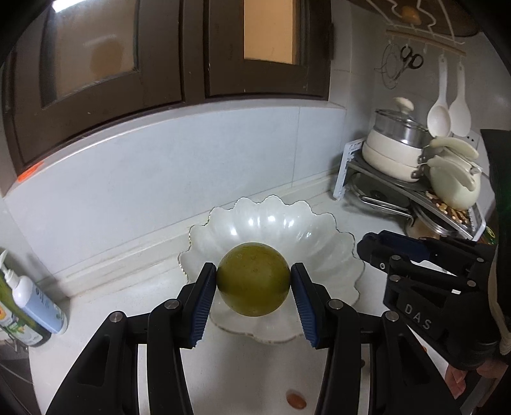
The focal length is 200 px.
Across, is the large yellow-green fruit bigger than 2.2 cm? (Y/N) Y.
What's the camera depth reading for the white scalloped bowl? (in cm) 36.8
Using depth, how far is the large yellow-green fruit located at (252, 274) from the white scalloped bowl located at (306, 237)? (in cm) 28.7
